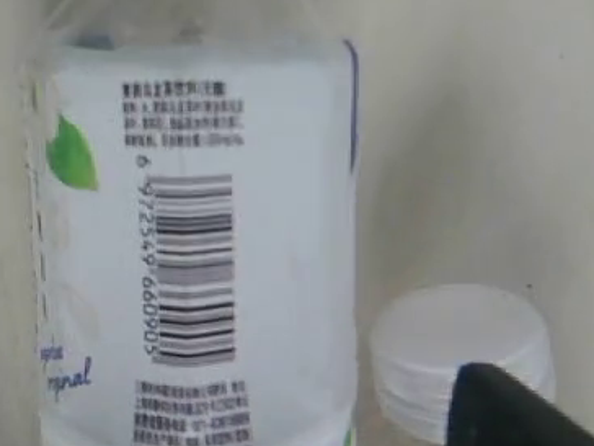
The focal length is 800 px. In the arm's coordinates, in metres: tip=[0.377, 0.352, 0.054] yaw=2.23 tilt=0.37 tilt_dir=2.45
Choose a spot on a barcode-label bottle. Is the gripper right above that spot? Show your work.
Barcode-label bottle: at (188, 329)
Going straight down, the gripper lands at: (197, 382)
Gap right in the image ≈ -0.001 m
Gap up in the image ≈ 0.008 m
Image right, in the arm's axes = (cos(yaw), sin(yaw)) = (cos(2.23), sin(2.23)) = (-0.612, 0.790)
Image up, in the arm's axes = (-sin(yaw), cos(yaw)) = (-0.790, -0.612)
Move = gap right × image right + gap up × image up = -0.001 × (-0.612, 0.790) + 0.008 × (-0.790, -0.612) = (-0.006, -0.006) m
Goal = tip + move = (0.377, 0.352) + (-0.006, -0.006) = (0.371, 0.346) m
Length of the move = √((-0.006)² + (-0.006)²) = 0.008 m
Lined up (within 0.02 m)? 0.008 < 0.02, so yes
